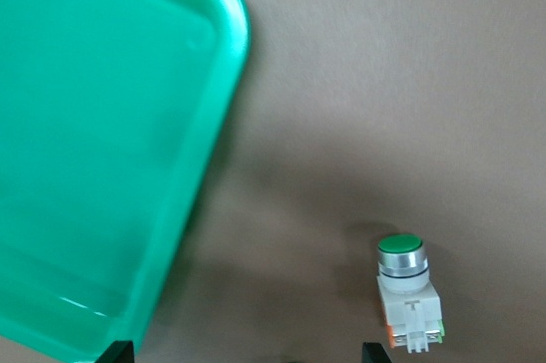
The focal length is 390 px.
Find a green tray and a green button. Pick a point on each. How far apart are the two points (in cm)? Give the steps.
Green tray: at (96, 70), depth ≈ 23.2 cm
Green button: at (404, 242), depth ≈ 22.7 cm
Difference in the image plane ≈ 21.1 cm
Depth difference = 23.2 - 22.7 = 0.5 cm
Total distance = sqrt(difference in the image plane^2 + depth difference^2) = sqrt(21.1^2 + 0.5^2) = 21.1 cm
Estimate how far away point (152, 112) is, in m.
0.235
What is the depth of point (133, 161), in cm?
24.6
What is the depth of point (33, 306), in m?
0.268
